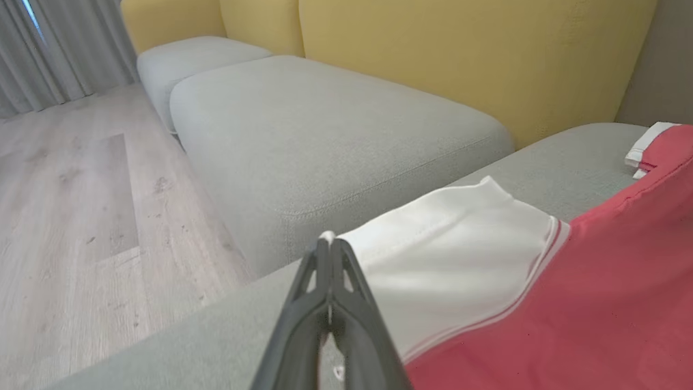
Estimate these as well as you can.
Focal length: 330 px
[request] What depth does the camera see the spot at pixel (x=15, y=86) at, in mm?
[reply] 2477 millimeters.
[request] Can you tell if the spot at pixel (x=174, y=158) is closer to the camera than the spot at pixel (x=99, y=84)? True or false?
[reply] True.
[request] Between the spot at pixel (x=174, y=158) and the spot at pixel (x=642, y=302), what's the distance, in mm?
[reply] 1648 millimeters.
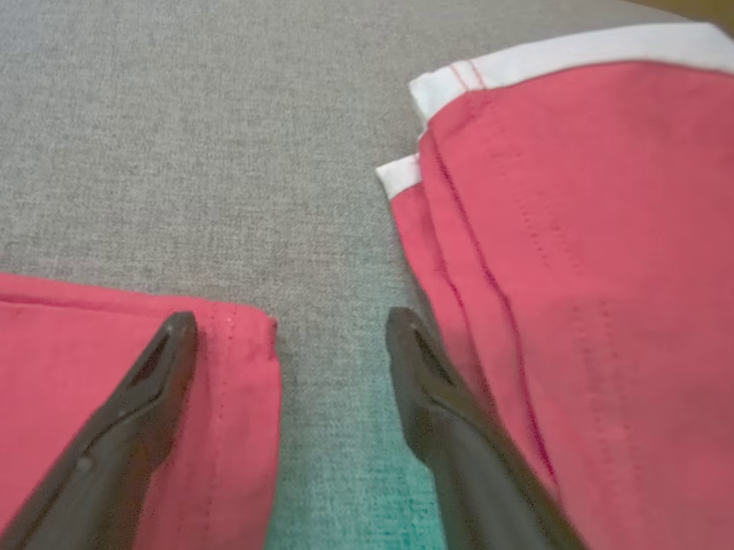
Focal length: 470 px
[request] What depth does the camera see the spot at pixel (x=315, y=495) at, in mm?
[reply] 102 millimeters.
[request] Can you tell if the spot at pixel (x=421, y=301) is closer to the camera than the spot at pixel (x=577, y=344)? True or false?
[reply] False.
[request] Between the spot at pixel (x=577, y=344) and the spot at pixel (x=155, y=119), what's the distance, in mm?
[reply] 129 millimeters.
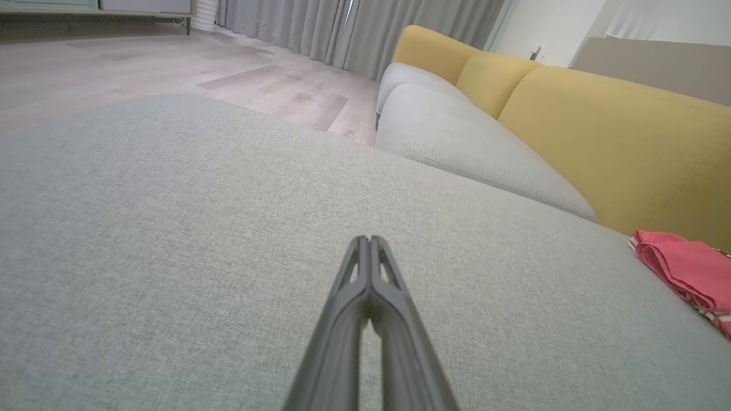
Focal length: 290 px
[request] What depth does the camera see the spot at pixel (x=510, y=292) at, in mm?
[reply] 250 millimeters.
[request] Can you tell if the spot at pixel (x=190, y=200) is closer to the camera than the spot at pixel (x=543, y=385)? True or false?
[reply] False.
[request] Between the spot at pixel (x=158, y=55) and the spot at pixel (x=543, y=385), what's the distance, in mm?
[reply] 2320 millimeters.
